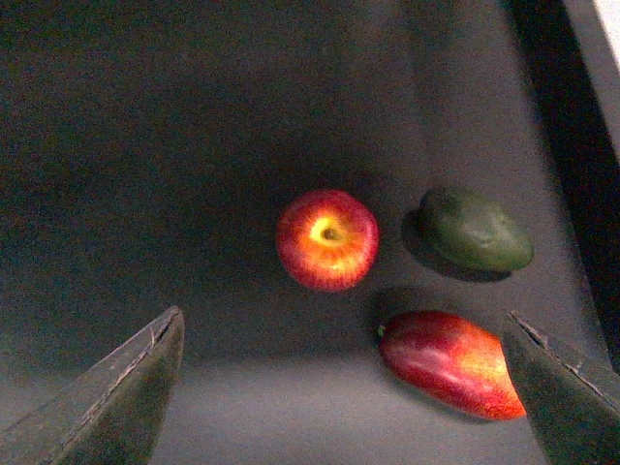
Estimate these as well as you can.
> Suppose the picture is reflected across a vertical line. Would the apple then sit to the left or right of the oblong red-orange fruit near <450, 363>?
right
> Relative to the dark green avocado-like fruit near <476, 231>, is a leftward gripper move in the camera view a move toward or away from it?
away from
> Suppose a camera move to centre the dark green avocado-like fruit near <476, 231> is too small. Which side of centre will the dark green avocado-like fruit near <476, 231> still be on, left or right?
right
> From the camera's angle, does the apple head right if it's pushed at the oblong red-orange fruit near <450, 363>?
yes
